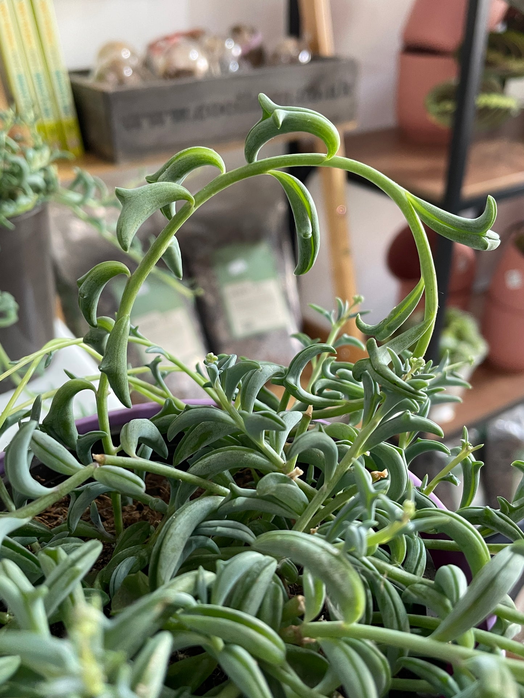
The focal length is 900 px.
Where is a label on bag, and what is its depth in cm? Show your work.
Position in the image: (251, 289)
Endpoints: (237, 243), (263, 331)
Apparent size = sqrt((263 - 237)^2 + (331 - 243)^2) = 92 px
Physical size ≈ 11.8 cm
Depth = focal length * physical size / apparent size = 900 * 11.8 / 92 = 115.4 cm
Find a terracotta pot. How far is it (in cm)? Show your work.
Position in the image: (417, 93)
Endpoints: (418, 142), (424, 53)
Apparent size = sqrt((424 - 418)^2 + (142 - 53)^2) = 89 px
Physical size ≈ 11.3 cm
Depth = focal length * physical size / apparent size = 900 * 11.3 / 89 = 114.3 cm
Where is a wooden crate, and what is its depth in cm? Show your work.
Position in the image: (205, 105)
Endpoints: (81, 126), (355, 82)
Apparent size = sqrt((355 - 81)^2 + (126 - 82)^2) = 278 px
Physical size ≈ 30.0 cm
Depth = focal length * physical size / apparent size = 900 * 30.0 / 278 = 97.1 cm
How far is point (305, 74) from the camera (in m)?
1.01
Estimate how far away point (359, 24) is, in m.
1.22
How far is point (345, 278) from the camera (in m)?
1.15
